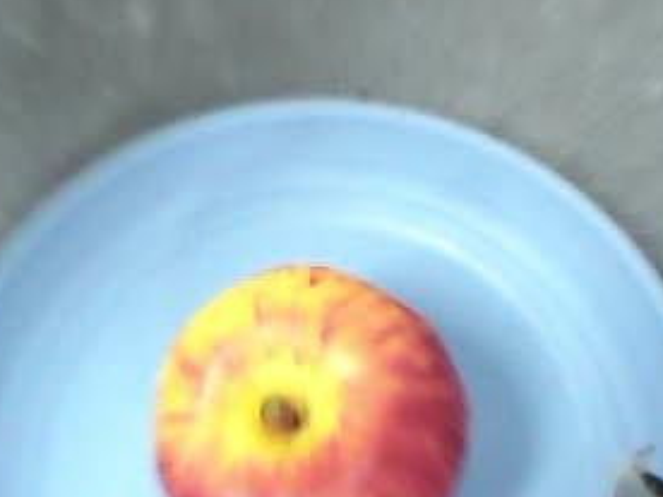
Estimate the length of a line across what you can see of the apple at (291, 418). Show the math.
True size: about 6.7 cm
Edges: (162, 375), (458, 474)
Size in pixels = sqrt((458 - 162)^2 + (474 - 375)^2) = 312 px
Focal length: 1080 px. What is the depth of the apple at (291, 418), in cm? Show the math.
Distance = focal length * true size / size in pixels = 1080 * 6.7 / 312 = 23.2 cm
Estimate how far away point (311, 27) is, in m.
0.342
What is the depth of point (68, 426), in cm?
30.6
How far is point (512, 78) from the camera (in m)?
0.326
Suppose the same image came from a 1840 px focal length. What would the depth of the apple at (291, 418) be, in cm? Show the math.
Distance = focal length * true size / size in pixels = 1840 * 6.7 / 312 = 39.5 cm
